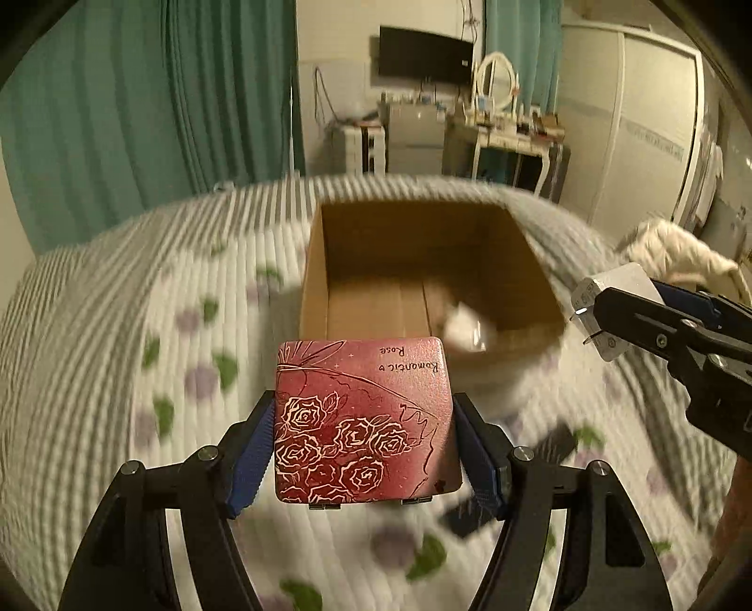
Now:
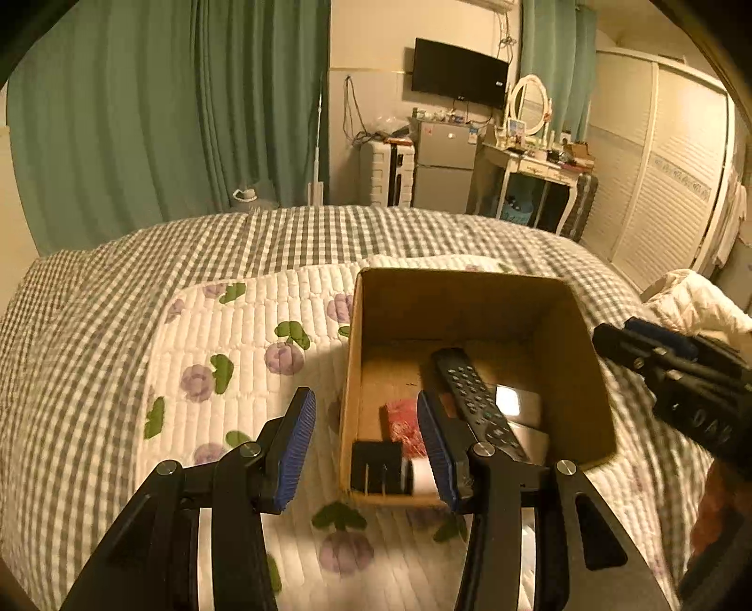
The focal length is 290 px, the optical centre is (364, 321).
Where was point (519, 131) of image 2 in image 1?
[487, 107]
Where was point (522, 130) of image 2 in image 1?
[491, 106]
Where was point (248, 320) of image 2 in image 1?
[232, 268]
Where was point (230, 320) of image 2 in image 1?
[216, 270]
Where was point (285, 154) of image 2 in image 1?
[260, 147]
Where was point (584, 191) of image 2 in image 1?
[557, 161]
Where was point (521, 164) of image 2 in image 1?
[491, 138]
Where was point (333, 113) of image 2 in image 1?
[305, 104]
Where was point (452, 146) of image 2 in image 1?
[421, 126]
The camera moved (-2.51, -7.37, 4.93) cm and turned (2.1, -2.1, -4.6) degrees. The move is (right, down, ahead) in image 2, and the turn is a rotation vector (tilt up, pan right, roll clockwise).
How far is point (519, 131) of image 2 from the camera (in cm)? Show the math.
In image 1: (487, 107)
Lens distortion: too large to triangulate
Estimated depth: about 160.7 cm
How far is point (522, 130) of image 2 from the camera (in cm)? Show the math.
In image 1: (491, 106)
Lens distortion: too large to triangulate
Estimated depth: about 160.8 cm
